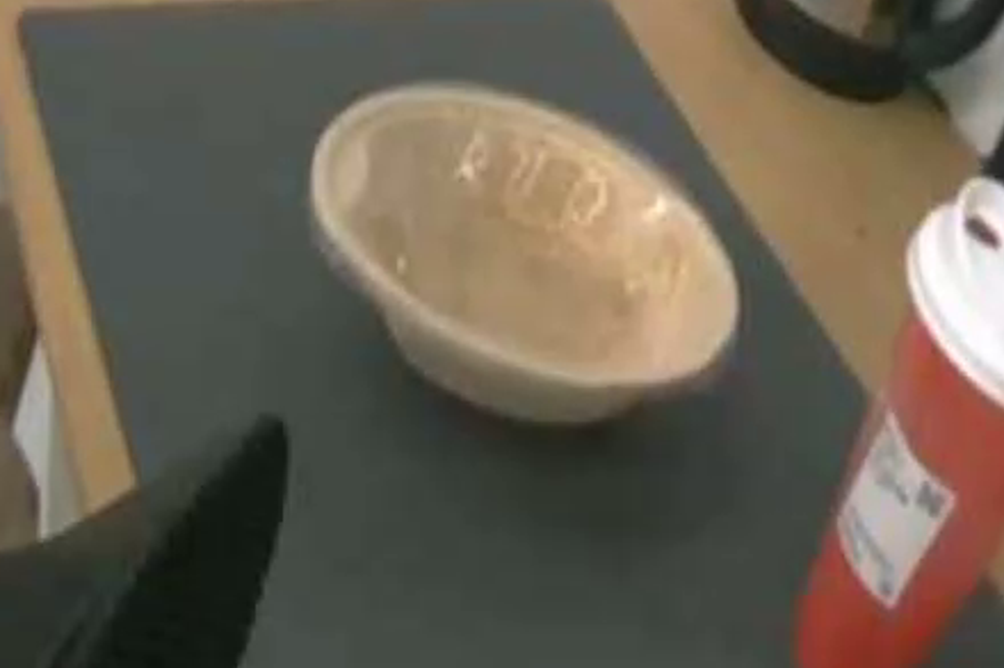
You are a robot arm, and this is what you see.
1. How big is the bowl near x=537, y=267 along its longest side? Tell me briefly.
It's about 20.6 cm long.
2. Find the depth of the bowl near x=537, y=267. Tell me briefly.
It's roughly 59.7 cm from the lens.
